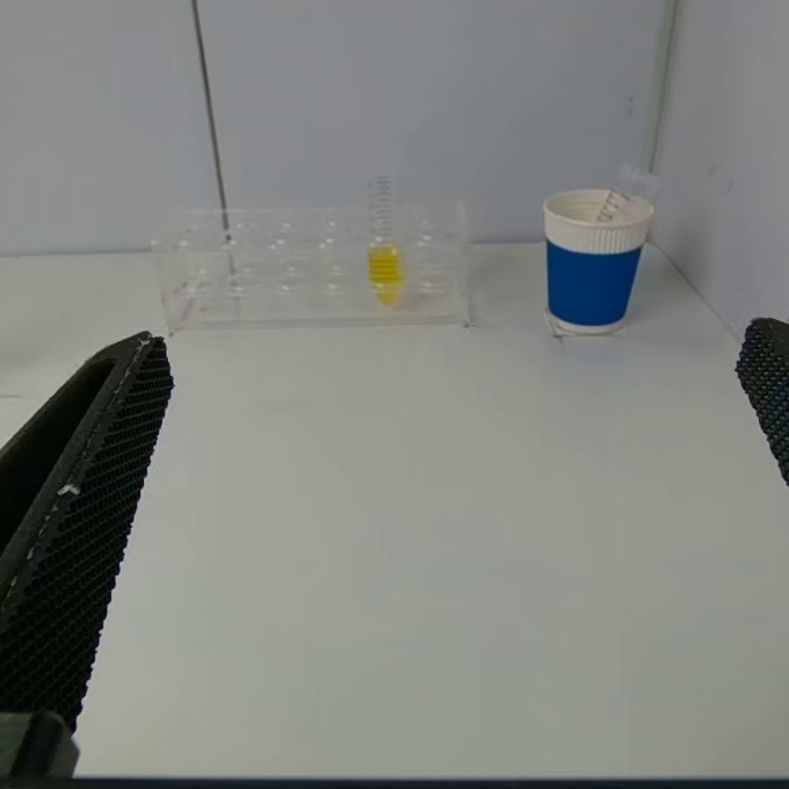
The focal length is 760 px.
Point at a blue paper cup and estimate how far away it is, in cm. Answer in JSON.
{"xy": [594, 247], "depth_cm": 52.4}
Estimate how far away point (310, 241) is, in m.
0.709
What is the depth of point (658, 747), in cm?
28.6
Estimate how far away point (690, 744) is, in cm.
28.7
